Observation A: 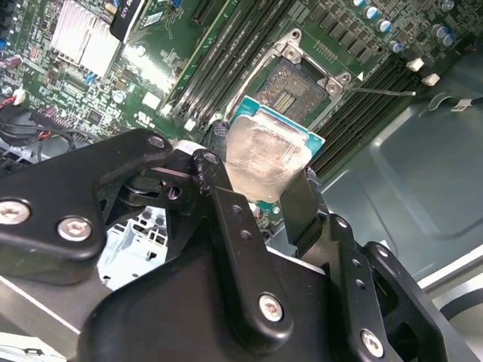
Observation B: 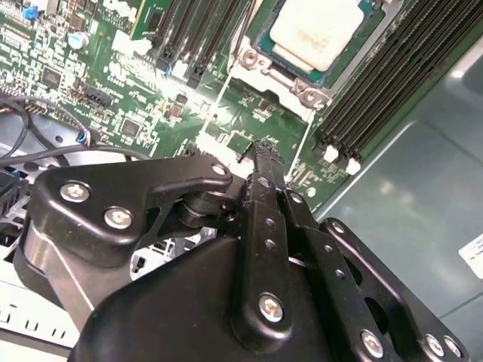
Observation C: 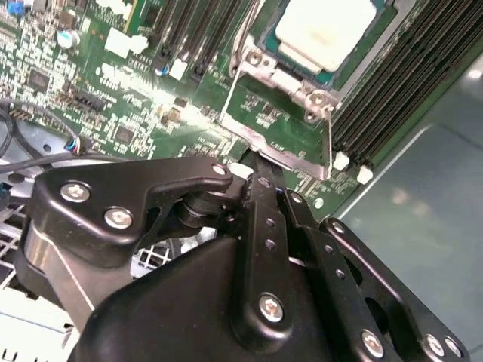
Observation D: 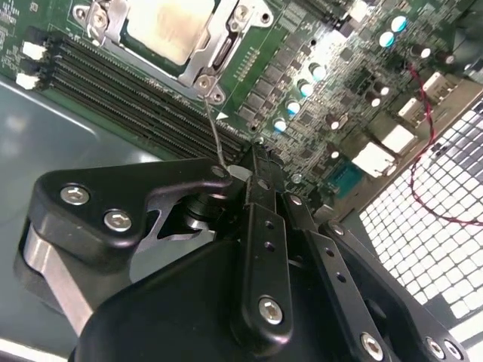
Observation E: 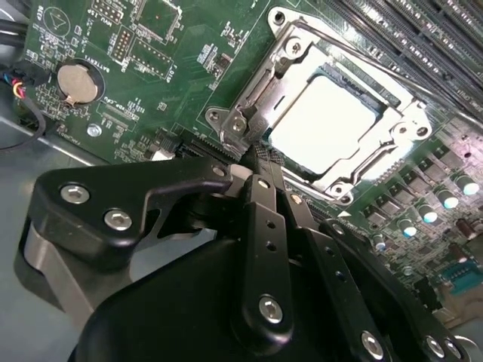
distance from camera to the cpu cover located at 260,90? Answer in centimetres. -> 14.4
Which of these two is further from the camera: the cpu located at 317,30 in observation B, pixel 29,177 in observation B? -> pixel 29,177 in observation B
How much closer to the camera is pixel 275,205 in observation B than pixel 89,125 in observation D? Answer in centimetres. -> 9.6
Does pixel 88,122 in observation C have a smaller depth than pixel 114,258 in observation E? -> nope
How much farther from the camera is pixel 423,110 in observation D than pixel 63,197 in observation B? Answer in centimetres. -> 11.8
